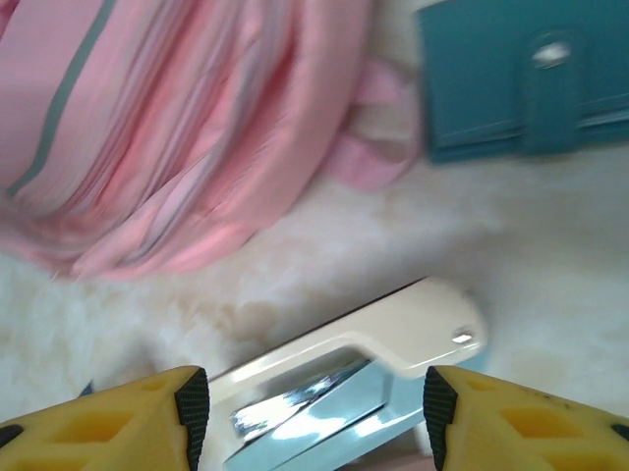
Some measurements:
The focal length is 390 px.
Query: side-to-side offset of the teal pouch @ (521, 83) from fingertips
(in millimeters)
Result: 91 mm to the right.
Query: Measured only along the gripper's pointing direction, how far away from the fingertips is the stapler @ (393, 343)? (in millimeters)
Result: 54 mm.
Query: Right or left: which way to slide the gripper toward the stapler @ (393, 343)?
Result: Right.
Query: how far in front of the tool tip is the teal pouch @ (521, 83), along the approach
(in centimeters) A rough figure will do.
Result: 11 cm.
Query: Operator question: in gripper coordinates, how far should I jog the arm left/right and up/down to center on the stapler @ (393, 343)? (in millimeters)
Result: 32 mm to the right, 34 mm down.
